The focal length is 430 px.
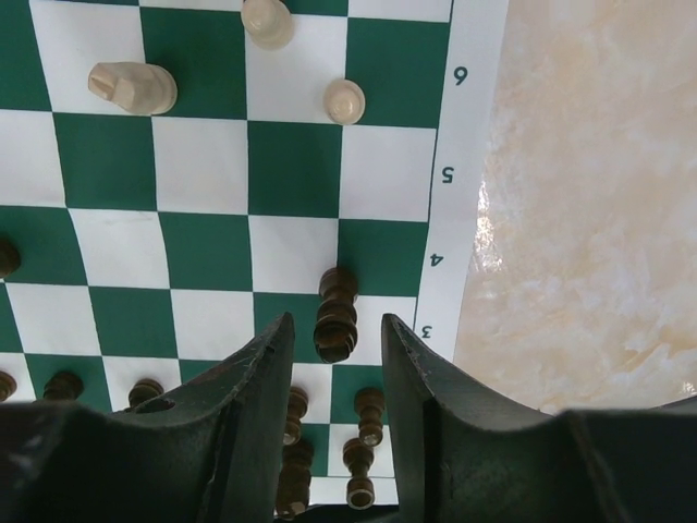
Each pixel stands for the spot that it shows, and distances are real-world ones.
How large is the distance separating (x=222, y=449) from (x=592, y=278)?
18.7 cm

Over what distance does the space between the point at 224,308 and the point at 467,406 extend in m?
0.144

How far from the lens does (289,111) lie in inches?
6.42

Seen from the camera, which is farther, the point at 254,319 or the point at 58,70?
the point at 254,319

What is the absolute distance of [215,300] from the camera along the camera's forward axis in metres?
0.193

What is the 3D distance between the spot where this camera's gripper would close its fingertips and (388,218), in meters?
0.053

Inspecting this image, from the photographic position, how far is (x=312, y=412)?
0.713 feet

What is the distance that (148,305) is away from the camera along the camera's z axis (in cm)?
19.3

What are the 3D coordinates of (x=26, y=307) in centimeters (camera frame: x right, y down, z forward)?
(-14.7, 2.0, 19.3)

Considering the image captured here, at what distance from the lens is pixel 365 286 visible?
0.191 meters

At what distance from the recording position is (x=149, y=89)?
0.137 meters

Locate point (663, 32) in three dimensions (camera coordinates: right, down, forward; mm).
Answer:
(116, -86, 155)

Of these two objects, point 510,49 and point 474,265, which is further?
point 474,265

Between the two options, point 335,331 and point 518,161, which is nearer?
point 335,331

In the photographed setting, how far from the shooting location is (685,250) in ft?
0.616

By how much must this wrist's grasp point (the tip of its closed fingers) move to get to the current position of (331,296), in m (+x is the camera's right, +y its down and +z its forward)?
(-0.003, -0.008, 0.021)

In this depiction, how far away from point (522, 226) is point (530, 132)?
0.127 ft

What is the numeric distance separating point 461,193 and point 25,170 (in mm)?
176

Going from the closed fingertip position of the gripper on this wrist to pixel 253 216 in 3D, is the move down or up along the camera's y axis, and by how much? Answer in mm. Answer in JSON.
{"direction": "up", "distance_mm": 40}

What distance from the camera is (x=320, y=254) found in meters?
0.184

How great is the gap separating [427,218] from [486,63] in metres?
0.062

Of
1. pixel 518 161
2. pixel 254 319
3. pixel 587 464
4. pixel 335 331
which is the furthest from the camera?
pixel 254 319

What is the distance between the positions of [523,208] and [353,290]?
0.080m

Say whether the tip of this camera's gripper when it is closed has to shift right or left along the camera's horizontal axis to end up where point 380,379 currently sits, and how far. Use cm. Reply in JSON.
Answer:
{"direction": "right", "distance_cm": 2.0}

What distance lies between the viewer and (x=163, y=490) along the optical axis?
47 millimetres

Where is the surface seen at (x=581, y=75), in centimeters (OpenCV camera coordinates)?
(8.9, -7.2, 16.1)

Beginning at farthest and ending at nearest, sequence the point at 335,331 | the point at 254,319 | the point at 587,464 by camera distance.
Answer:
the point at 254,319, the point at 335,331, the point at 587,464
